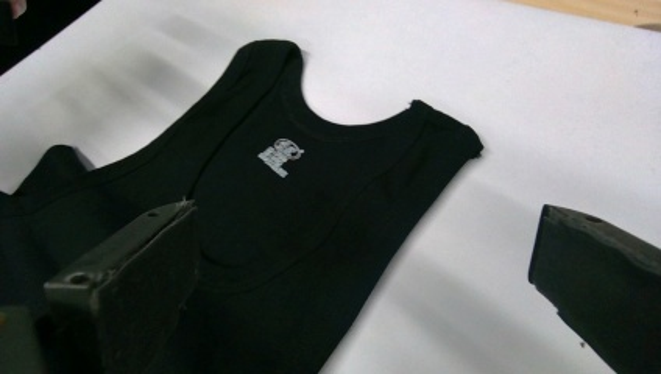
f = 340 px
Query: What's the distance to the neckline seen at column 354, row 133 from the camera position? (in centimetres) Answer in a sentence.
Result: The neckline seen at column 354, row 133 appears at a camera distance of 22.0 centimetres.
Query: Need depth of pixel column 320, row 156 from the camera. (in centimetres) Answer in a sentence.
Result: Relative to the camera, pixel column 320, row 156 sits at a depth of 21.8 centimetres.
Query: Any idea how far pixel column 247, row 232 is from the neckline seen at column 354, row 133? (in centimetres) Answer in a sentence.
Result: The Euclidean distance from pixel column 247, row 232 to the neckline seen at column 354, row 133 measures 9.2 centimetres.
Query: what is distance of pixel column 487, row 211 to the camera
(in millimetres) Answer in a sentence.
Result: From the viewpoint of this photo, pixel column 487, row 211 is 176 millimetres away.
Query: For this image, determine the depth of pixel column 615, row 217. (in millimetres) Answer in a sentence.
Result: In this image, the depth of pixel column 615, row 217 is roughly 159 millimetres.
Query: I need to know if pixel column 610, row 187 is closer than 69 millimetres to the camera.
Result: No
